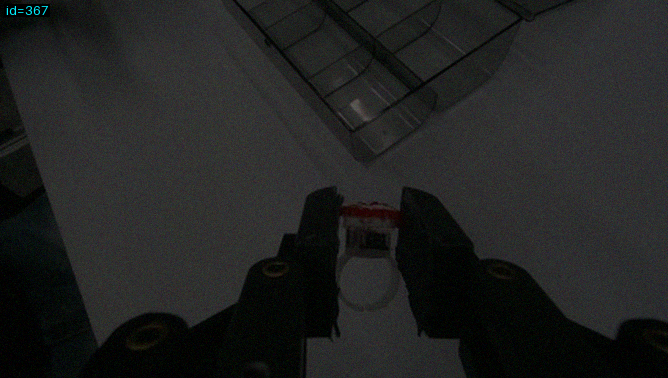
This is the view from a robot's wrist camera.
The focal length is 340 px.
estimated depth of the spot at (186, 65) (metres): 0.277
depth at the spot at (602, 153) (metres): 0.203
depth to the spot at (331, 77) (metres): 0.250
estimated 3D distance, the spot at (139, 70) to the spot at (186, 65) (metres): 0.042
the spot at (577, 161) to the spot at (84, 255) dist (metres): 0.313
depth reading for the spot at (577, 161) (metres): 0.203
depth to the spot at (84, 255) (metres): 0.220
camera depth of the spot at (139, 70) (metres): 0.282
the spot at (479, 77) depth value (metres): 0.222
